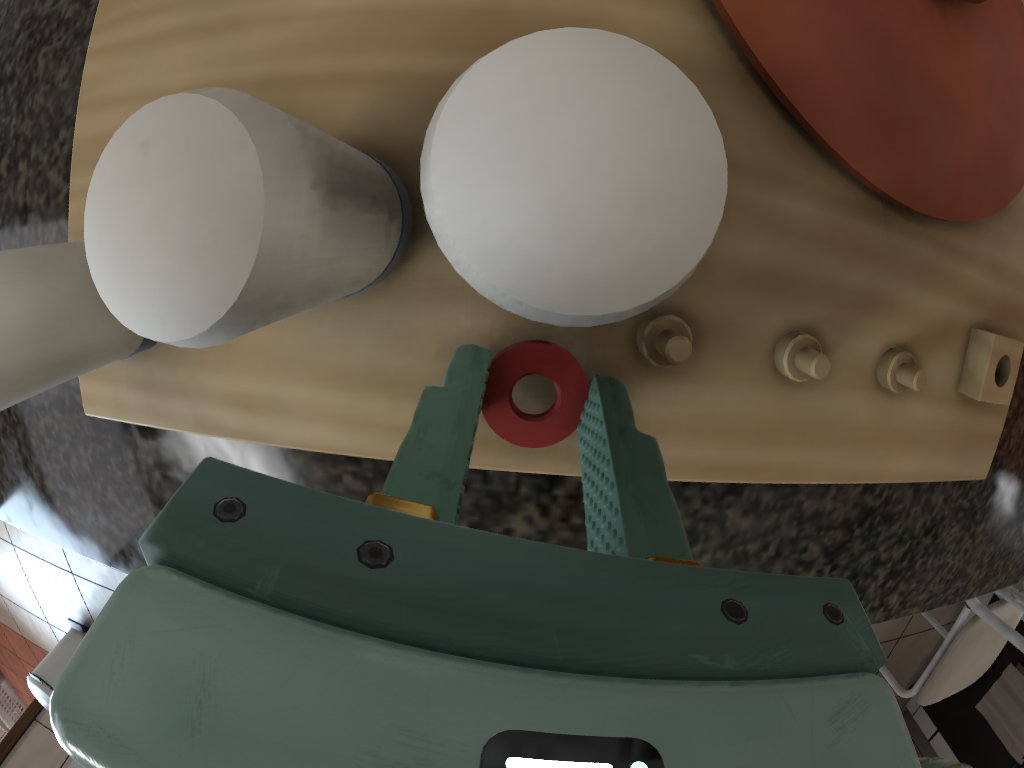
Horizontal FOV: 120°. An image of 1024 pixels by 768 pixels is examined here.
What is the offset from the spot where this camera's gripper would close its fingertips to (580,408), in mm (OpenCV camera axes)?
(14, 6, -2)

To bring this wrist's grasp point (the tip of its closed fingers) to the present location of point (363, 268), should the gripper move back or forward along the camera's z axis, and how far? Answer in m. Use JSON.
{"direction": "back", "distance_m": 0.034}

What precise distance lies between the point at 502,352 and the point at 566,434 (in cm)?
3.3

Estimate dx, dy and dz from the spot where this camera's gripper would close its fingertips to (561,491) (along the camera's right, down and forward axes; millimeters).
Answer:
(12, 42, 40)

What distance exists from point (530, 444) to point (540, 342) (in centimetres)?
3.3

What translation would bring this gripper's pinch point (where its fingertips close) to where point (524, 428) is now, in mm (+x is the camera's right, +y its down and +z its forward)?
(-4, 13, 0)

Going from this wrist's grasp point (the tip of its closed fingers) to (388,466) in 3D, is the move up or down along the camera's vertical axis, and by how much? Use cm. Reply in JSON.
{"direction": "down", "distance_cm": 3.2}

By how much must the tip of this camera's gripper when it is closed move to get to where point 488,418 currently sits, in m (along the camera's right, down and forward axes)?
(-0.015, 0.009, -0.001)

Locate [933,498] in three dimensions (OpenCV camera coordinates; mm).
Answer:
(236, 64, 198)

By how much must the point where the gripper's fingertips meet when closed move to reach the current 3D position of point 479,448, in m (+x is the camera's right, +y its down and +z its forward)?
(-0.019, 0.022, 0.022)

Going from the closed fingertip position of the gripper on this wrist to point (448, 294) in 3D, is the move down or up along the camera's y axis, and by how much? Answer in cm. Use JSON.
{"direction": "up", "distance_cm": 3.1}

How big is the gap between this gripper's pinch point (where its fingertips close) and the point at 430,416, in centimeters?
5.2

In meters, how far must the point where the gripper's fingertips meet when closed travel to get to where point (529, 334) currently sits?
0.020

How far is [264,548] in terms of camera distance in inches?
2.07

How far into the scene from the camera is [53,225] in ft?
0.517

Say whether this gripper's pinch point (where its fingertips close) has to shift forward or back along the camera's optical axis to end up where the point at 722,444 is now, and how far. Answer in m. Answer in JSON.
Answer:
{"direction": "forward", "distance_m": 0.021}

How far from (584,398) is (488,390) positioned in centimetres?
3.0

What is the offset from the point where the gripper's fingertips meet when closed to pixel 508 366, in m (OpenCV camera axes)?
(-0.008, -0.007, -0.005)

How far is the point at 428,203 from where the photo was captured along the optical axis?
2.65 inches

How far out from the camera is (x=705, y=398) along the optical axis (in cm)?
16.9
